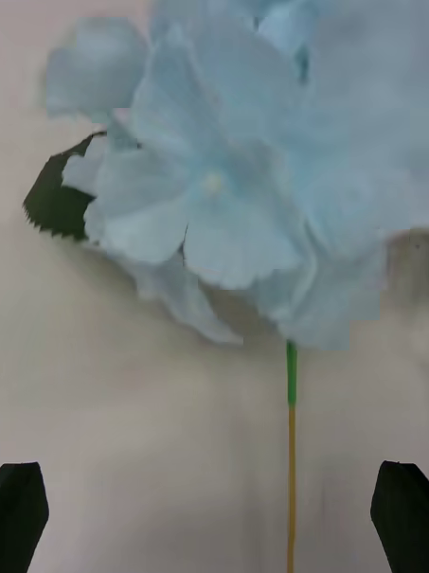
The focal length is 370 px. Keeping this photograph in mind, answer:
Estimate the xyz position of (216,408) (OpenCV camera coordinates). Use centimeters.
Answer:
(0.1, 5.8, 17.5)

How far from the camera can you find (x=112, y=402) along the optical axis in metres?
0.167

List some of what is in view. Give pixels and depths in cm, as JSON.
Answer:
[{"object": "thin yellow-green stem", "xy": [291, 479], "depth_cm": 17.9}]

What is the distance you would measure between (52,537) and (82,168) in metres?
0.164

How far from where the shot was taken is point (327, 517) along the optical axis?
18.1cm

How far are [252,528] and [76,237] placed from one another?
16.0 cm

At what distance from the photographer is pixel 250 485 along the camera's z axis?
17.6 centimetres

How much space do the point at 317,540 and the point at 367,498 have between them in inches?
1.28

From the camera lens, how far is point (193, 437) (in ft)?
0.566

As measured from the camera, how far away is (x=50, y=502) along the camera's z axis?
0.528ft

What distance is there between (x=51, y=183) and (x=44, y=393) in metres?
0.094

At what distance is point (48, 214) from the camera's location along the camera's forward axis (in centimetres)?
16.4

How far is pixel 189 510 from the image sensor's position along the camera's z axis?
171mm

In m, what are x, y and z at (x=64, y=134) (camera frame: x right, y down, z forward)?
(-0.069, -0.070, 0.169)

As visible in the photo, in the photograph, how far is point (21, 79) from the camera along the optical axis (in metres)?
0.167
